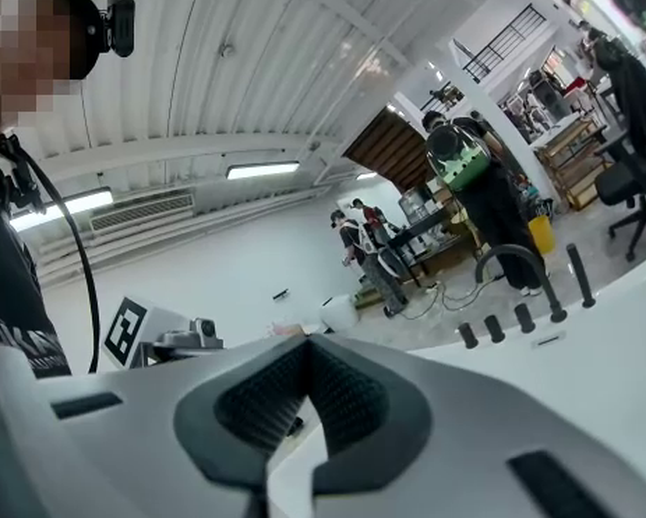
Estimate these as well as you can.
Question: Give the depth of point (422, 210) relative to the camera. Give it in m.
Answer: Approx. 3.25m

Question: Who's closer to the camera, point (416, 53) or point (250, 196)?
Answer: Point (416, 53)

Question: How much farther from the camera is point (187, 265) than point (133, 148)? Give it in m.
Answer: Approx. 1.49m

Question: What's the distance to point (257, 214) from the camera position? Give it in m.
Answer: Approx. 3.41m

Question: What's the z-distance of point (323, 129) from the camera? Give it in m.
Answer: Approx. 2.67m

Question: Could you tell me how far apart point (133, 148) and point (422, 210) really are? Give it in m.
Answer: Approx. 3.81m

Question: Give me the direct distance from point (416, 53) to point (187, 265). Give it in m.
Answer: Approx. 4.18m

